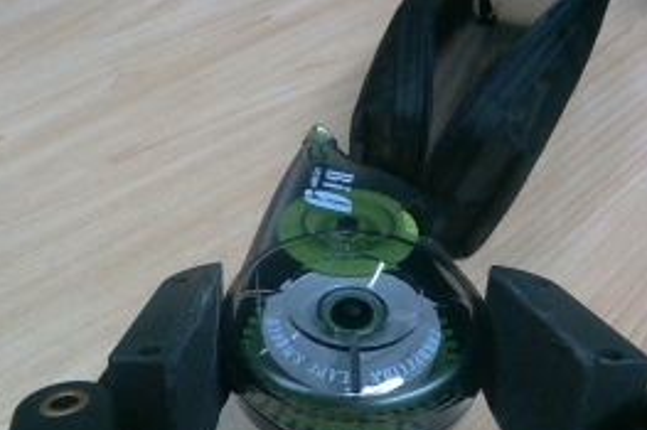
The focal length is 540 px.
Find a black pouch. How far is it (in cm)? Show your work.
Location: (426, 121)
Edge pixels: (378, 49), (549, 135)
Apparent size = sqrt((549 - 378)**2 + (135 - 49)**2) = 191 px
True size ~ 7.0 cm
Depth = focal length * true size / apparent size = 540 * 7.0 / 191 = 19.8 cm
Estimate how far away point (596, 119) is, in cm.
27.7
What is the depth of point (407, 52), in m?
0.192
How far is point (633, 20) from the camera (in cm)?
33.3
